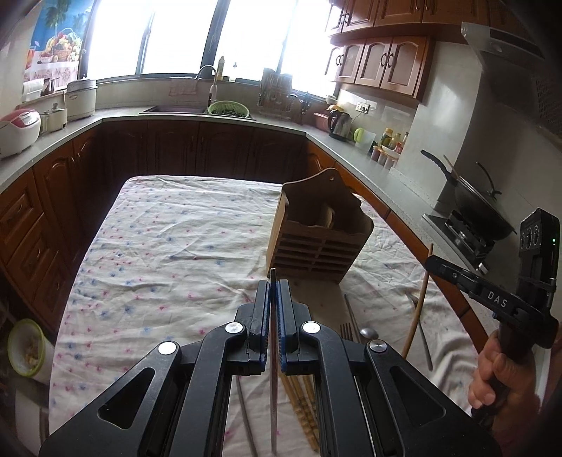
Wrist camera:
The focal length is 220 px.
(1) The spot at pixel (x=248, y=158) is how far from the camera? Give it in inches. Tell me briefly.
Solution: From the lens, the spot at pixel (x=248, y=158) is about 56.3 inches away.
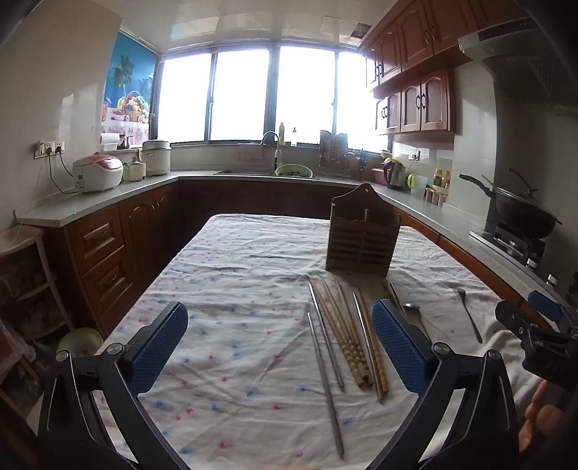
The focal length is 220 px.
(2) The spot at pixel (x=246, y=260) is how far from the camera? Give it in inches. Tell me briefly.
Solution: From the lens, the spot at pixel (x=246, y=260) is about 19.1 inches away.
